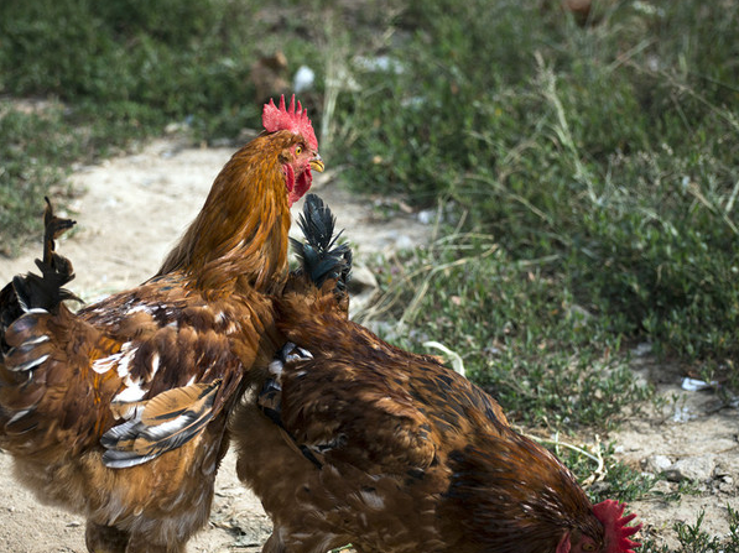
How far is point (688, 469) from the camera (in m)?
3.904
